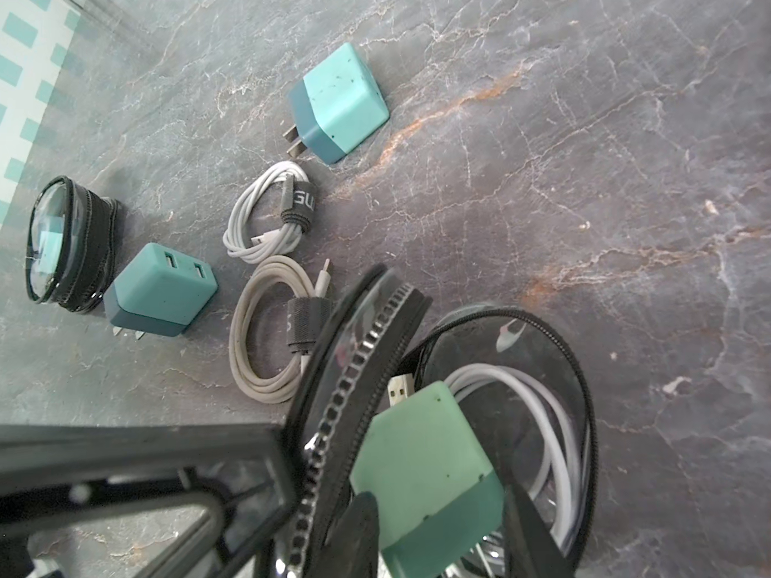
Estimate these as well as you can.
Question: A list of the two items meant to run from right to left was accidentally written left to right. Which item heads that mistaken list, the zipped pouch at x=70, y=244 or the open pouch at x=487, y=349?
Answer: The zipped pouch

Question: To keep a tool well away from the zipped pouch at x=70, y=244, on which side of the open pouch at x=487, y=349 should it wait, right or left in the image?
Answer: Right

Question: A rangefinder aimed at the open pouch at x=487, y=349 accidentally measured the zipped pouch at x=70, y=244 instead. Is the resulting reading for the open pouch at x=487, y=349 too high or too low?
Answer: Too high

Question: With y growing downward, would a filter keeping objects whose y is greater than the y of the open pouch at x=487, y=349 keep the zipped pouch at x=70, y=244?
Answer: No

